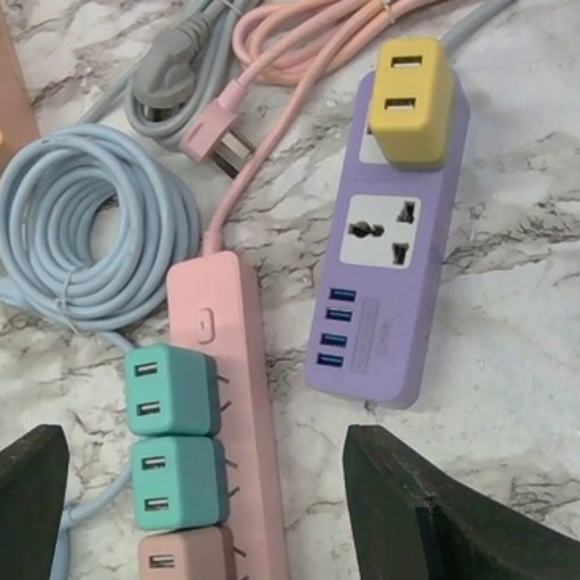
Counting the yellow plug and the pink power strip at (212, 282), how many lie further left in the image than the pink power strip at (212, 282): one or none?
None.
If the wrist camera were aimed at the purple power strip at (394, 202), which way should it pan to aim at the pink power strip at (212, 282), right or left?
Left.
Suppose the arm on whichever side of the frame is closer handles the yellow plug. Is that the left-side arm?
No.
